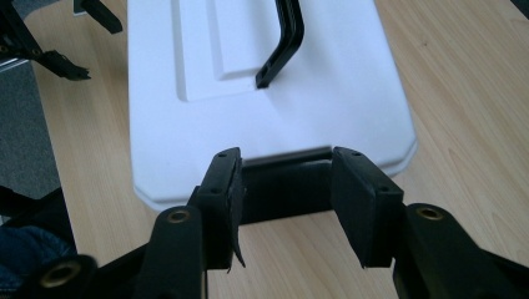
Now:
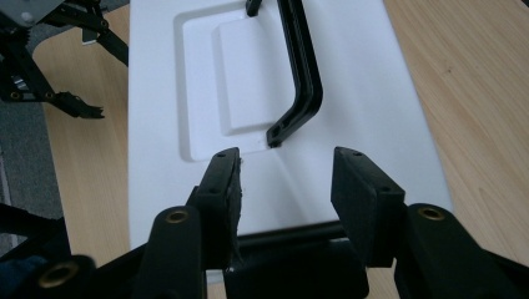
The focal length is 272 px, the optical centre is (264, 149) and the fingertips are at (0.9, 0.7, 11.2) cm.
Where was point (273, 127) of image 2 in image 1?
[261, 70]
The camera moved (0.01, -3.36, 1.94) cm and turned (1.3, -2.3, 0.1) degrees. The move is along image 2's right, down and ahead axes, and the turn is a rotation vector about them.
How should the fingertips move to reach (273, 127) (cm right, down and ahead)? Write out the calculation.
Match in image 1: (261, 70)
Lens distortion: small
Without the rotation = (261, 70) rotated by (-1.3, 2.3, -0.1) degrees = (272, 77)
Parallax in y = 77 - 127 = -50 px
Pixels from centre = 77 - 149 = -72 px
Depth = (focal length * move down - pixels from centre * move ahead) / parallax = (272 * (-3.36) - (-72) * 1.94) / (-50) = (-913.92 - (-139.68)) / (-50) = -774.24 / (-50) = 15.5 cm
Right of the camera = (x - centre x) * depth / focal length = (273 - 264) * 15.5 / 272 = 0.5 cm
Down from the camera = (y - centre y) * depth / focal length = (127 - 149) * 15.5 / 272 = -1.3 cm
Offset = (right, down, depth) - fingertips = (0.5, -1.3, 15.5) - (0.9, 0.7, 11.2) = (-0.4, -2.0, 4.3) cm
Is that point where the fingertips would close? no
